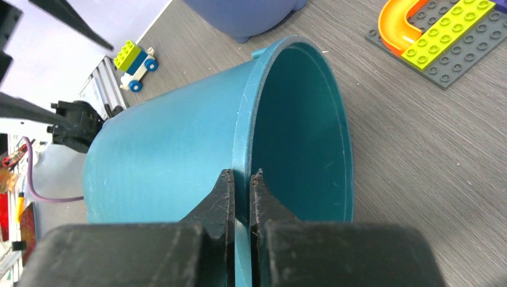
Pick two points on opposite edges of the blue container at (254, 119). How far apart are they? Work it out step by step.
True size ≈ 23.9 cm
Edges: (99, 132), (347, 128)
Apparent size = √((347 − 99)² + (132 − 128)²) = 248 px
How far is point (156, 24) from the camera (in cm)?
65.1
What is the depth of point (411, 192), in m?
0.296
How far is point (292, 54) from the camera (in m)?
0.223
